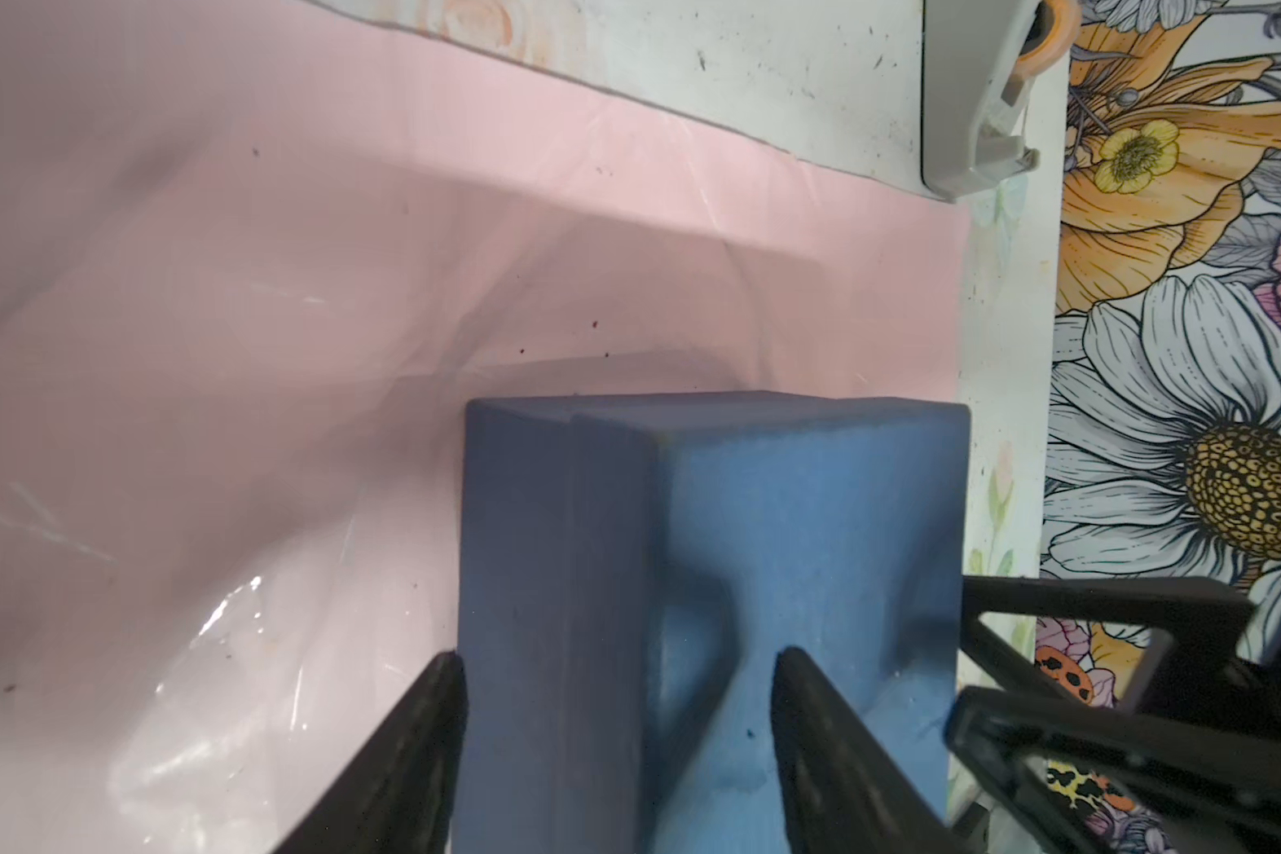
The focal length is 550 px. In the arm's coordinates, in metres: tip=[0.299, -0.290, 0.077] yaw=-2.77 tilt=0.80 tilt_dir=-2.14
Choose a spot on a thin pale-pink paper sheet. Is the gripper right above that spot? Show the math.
Thin pale-pink paper sheet: at (237, 225)
Spot straight below the gripper: (618, 689)
Gap right in the image ~ -0.047 m
Gap up in the image ~ 0.078 m
Image right, in the arm's axes = (cos(yaw), sin(yaw)) = (cos(-2.77), sin(-2.77)) = (-0.932, -0.363)
Image up, in the arm's axes = (-sin(yaw), cos(yaw)) = (0.363, -0.932)
Move = gap right * image right + gap up * image up = -0.047 * (-0.932, -0.363) + 0.078 * (0.363, -0.932) = (0.072, -0.056) m
New position = tip + move = (0.299, -0.290) + (0.072, -0.056) = (0.371, -0.346) m
Distance to move = sqrt(0.072**2 + (-0.056)**2) = 0.091 m
Lined up (within 0.02 m)? 0.091 >= 0.02, so no
